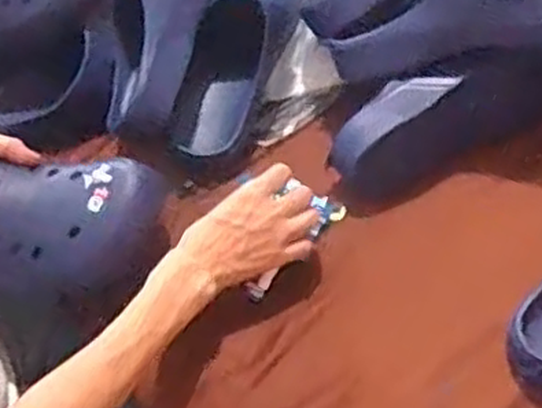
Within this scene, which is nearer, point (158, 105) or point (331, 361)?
point (331, 361)

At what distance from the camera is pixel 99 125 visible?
843 mm

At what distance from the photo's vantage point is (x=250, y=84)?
2.701 ft

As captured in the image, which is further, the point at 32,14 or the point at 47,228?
the point at 32,14

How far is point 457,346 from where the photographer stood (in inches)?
27.52

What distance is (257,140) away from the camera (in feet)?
2.80

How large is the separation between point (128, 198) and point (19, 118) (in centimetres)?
19.2

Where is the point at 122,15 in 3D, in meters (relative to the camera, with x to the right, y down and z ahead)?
(-0.144, -0.183, 0.805)

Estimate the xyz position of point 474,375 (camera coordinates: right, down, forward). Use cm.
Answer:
(16.8, 14.2, 68.0)

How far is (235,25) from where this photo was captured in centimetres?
80.5

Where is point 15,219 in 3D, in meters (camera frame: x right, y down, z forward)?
(-0.224, 0.013, 0.732)

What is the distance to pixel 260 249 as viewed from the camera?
0.69 meters

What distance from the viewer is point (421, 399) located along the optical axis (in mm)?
671

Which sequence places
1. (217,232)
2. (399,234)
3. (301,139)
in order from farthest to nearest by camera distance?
1. (301,139)
2. (399,234)
3. (217,232)

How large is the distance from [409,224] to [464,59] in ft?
0.53

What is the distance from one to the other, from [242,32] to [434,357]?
35.9 centimetres

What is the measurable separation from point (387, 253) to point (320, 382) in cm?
14.5

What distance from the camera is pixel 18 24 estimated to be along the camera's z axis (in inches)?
32.29

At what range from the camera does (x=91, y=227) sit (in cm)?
72.6

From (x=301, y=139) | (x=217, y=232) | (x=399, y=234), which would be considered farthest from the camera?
(x=301, y=139)

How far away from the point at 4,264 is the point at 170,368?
172 mm

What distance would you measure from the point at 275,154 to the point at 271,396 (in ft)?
0.89
